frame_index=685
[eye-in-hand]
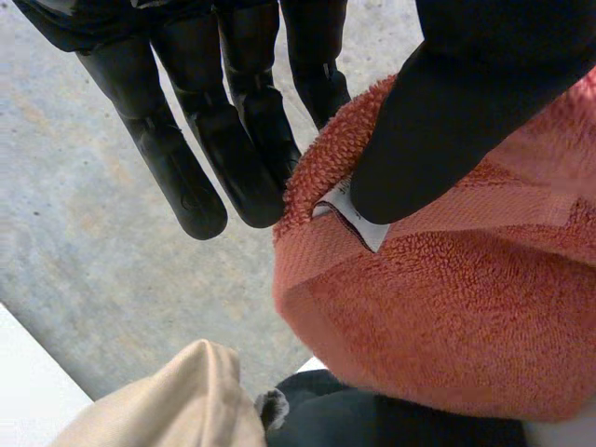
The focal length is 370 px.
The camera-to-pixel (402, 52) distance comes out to 64.4 cm.
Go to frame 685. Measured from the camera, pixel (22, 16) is 56.6 cm away.
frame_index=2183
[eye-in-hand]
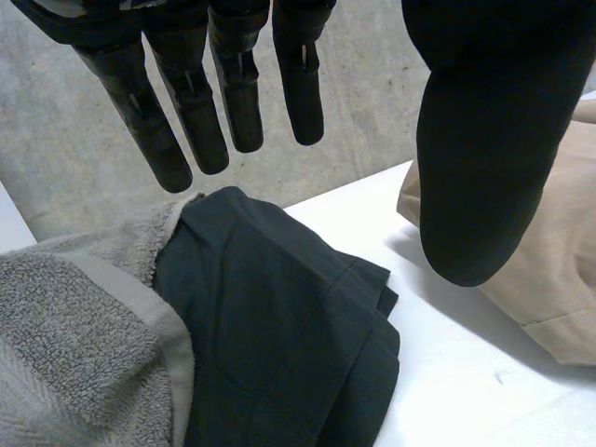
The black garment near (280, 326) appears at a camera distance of 20.3 cm.
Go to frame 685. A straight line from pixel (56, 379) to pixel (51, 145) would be 36.1 cm long.
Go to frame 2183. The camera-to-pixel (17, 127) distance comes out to 55.6 cm.
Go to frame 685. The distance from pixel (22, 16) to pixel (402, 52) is 61.9 cm.
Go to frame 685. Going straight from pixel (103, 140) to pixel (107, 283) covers 23.0 cm.
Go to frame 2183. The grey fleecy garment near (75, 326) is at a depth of 19.3 cm.
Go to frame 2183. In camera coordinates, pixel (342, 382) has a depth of 18.6 cm.
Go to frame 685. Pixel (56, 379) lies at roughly 54.6 cm from the camera.
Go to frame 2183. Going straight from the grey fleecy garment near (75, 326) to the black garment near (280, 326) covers 10.9 cm.
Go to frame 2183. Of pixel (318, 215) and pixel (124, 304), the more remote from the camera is pixel (318, 215).
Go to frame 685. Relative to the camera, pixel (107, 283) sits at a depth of 58.4 cm.
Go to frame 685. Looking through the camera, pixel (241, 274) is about 61.0 cm away.
